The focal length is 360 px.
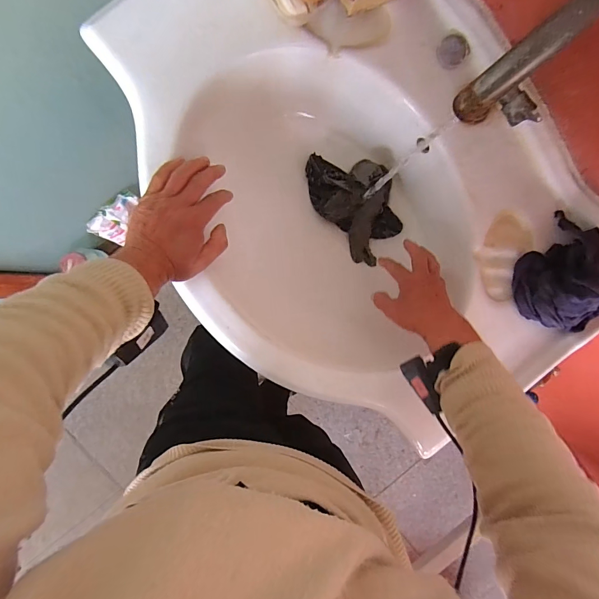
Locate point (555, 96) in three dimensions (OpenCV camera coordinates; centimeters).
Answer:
(31.2, -24.7, 43.8)

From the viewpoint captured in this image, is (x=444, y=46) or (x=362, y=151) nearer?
(x=444, y=46)

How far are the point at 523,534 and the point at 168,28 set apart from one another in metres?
0.612

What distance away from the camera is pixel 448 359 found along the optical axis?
1.225 ft

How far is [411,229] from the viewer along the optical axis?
615mm

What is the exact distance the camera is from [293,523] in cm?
20.8

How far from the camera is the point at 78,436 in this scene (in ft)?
3.771

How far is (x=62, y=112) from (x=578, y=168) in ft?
3.492

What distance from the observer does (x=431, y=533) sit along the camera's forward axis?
3.986 feet

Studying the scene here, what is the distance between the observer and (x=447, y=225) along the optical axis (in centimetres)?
53.5

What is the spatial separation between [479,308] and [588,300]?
12.2cm

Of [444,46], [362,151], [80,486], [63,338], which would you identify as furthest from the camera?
[80,486]

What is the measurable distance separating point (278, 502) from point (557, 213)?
1.688 feet

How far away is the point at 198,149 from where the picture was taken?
0.475 meters

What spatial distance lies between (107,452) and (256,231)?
102.9 cm

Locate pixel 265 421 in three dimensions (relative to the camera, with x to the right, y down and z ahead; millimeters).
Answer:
(-67, 250, 732)

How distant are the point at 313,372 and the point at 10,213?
2.752 feet

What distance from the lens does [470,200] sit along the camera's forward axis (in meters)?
0.491

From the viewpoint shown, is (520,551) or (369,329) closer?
(520,551)

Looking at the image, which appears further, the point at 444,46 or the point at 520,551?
the point at 444,46

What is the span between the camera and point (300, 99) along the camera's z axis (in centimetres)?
52.1

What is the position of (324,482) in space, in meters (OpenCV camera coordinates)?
(0.025, 0.175, 0.338)

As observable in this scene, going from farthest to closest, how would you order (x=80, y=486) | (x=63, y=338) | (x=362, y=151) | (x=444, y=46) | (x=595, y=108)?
(x=80, y=486)
(x=362, y=151)
(x=444, y=46)
(x=595, y=108)
(x=63, y=338)
